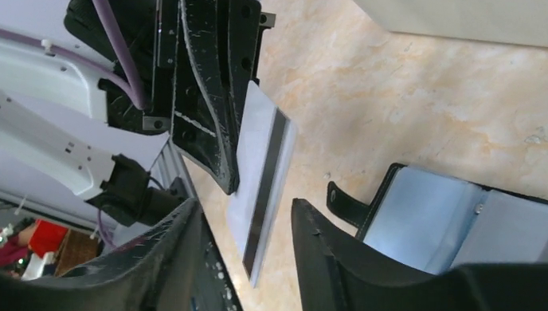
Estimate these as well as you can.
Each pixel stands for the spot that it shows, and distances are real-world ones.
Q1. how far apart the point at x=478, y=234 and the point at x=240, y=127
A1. Approx. 15.3 centimeters.

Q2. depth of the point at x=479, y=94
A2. Approx. 25.8 centimeters.

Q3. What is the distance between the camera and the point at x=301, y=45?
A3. Approx. 51.3 centimeters.

